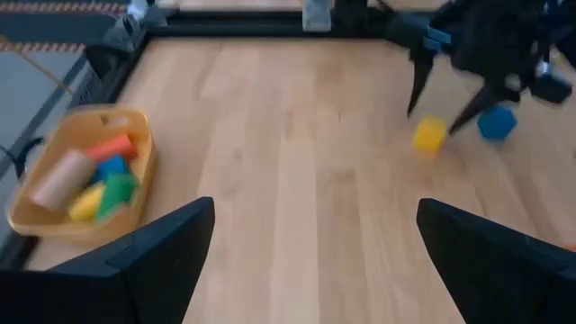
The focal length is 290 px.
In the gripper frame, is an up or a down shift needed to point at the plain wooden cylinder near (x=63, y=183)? down
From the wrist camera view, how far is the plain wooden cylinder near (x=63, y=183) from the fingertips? 29.6 centimeters
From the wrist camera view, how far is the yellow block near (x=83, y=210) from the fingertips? 29.0 centimeters
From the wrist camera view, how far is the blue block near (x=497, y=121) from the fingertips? 37.6 centimeters
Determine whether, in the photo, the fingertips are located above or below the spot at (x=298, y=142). below
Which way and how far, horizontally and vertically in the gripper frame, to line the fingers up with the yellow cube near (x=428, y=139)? 16.6 centimeters to the right, then 4.0 centimeters down
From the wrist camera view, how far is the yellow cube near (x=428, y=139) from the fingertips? 31.5 centimeters
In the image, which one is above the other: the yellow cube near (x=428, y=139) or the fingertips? the yellow cube near (x=428, y=139)
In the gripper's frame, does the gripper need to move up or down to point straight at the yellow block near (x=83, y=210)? down
